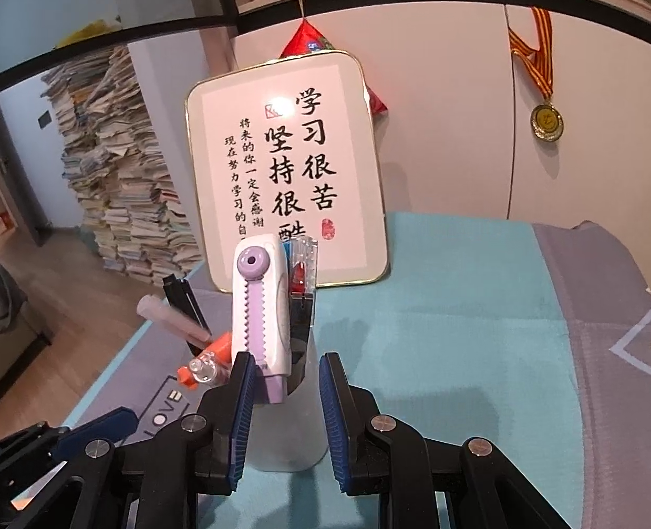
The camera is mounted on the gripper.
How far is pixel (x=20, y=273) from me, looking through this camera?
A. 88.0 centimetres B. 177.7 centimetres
B
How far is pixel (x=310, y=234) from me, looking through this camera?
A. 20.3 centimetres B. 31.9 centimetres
B
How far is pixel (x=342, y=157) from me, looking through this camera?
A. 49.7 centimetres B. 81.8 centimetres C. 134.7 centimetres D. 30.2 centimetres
D
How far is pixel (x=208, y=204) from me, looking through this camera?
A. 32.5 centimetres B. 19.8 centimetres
A
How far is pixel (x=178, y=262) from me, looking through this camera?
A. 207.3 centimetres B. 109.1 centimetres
B
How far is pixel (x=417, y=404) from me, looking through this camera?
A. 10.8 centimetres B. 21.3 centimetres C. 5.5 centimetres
B
